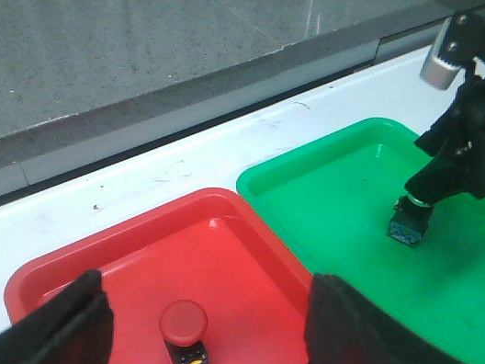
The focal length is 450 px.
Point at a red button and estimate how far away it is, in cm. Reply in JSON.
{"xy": [184, 319], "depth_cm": 35.3}
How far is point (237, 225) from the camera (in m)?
0.502
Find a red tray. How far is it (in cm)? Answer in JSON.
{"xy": [202, 248], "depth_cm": 49.7}
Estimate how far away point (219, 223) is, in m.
0.519
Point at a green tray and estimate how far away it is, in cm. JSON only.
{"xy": [325, 195], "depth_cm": 55.6}
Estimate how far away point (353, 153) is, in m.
0.610
